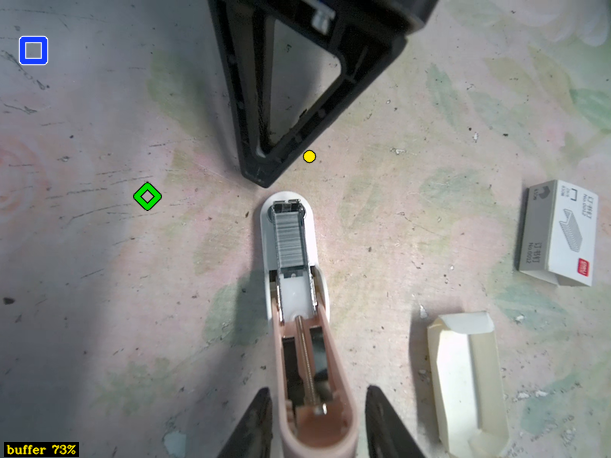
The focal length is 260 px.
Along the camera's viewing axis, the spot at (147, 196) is 5.4 in out.
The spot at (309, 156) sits 5.9 in from the camera.
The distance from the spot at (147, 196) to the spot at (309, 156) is 3.4 in.
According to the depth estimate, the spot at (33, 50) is 5.8 in from the camera.
